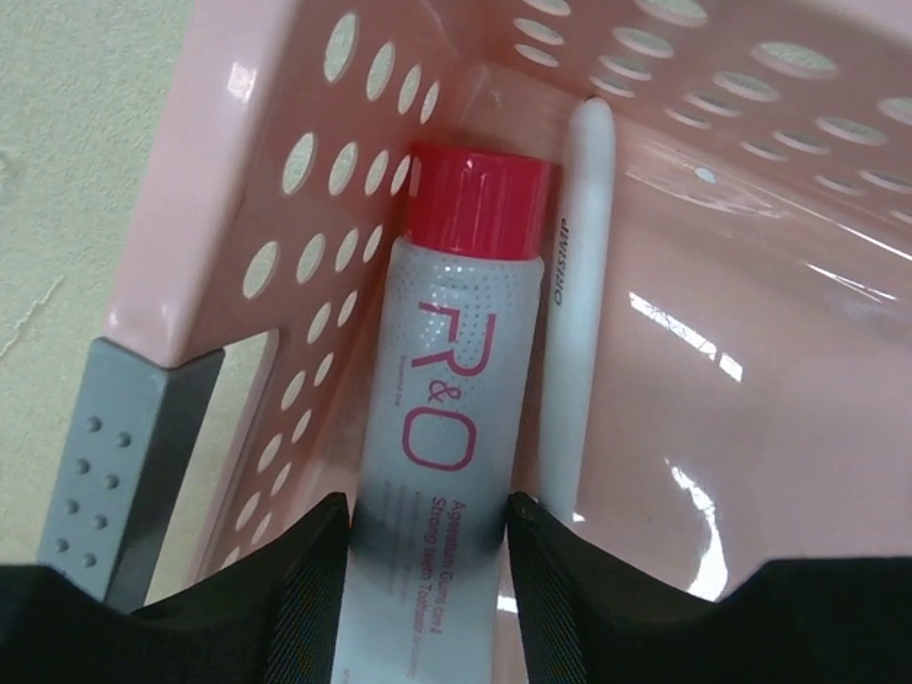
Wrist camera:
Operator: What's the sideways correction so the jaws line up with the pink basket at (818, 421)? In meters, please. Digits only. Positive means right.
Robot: 0.089
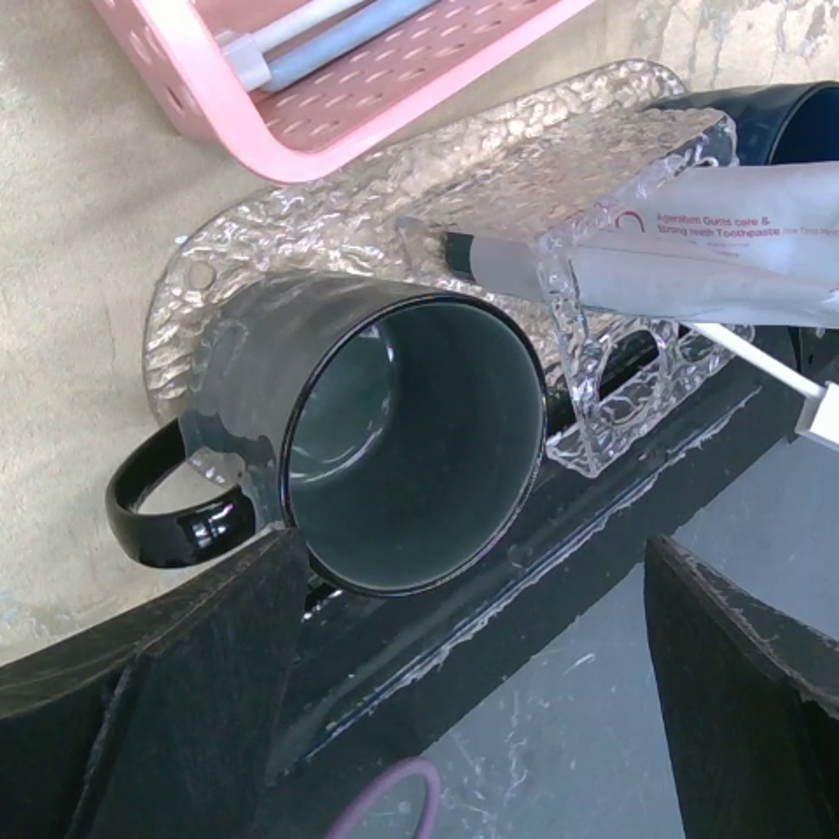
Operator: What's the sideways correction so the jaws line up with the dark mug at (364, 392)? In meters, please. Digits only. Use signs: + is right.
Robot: -0.048
